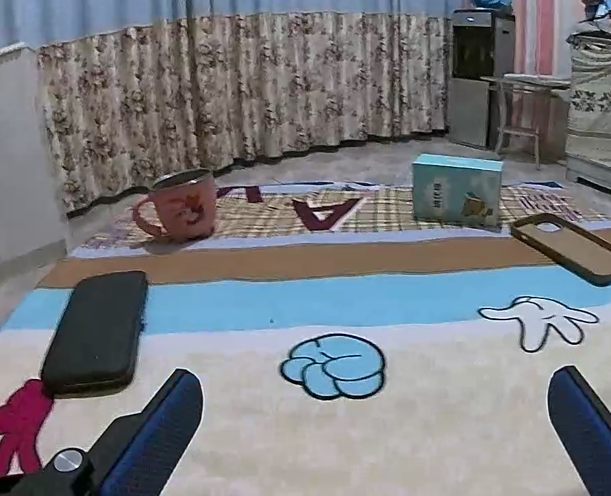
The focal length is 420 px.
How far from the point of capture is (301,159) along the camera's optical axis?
2723 mm

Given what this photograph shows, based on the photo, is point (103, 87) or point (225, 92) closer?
point (103, 87)

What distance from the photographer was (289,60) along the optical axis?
250.0 centimetres

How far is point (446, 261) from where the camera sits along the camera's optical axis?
405 millimetres

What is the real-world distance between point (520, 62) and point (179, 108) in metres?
2.37

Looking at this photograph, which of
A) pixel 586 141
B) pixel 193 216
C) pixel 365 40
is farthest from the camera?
pixel 365 40

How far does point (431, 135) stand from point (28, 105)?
9.263ft

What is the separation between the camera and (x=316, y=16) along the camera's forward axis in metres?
2.45

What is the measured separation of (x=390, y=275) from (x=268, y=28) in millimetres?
2408

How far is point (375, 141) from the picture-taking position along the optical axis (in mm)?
3051

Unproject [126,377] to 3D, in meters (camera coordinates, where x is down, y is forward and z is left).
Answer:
(0.091, 0.276, 0.131)

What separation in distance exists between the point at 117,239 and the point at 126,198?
1.99 metres

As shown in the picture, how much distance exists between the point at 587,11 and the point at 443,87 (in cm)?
136.6

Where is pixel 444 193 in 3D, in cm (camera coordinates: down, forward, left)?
(-6.6, 48.8, -16.6)

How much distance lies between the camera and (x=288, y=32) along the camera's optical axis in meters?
2.42

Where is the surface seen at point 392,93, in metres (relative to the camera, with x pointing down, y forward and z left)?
(-1.126, 2.884, -0.601)

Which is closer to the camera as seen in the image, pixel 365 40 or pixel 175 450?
pixel 175 450

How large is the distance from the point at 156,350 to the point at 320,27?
104.68 inches

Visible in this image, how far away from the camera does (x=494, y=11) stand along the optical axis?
240.3 centimetres

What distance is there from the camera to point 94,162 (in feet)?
7.08

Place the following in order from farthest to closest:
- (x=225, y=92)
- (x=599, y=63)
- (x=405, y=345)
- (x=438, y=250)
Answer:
(x=225, y=92) > (x=599, y=63) > (x=438, y=250) > (x=405, y=345)

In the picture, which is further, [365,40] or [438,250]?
[365,40]

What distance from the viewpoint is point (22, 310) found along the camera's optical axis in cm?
37.2
